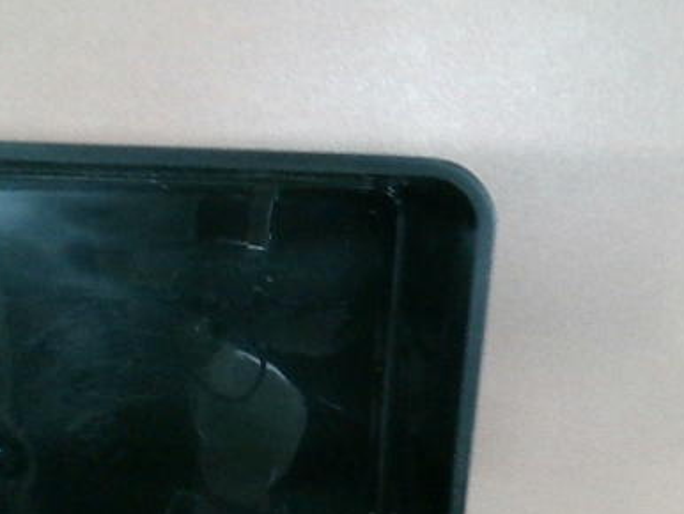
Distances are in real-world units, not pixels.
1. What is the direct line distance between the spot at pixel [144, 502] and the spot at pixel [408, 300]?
about 13.0 cm
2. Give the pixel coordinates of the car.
not in this picture
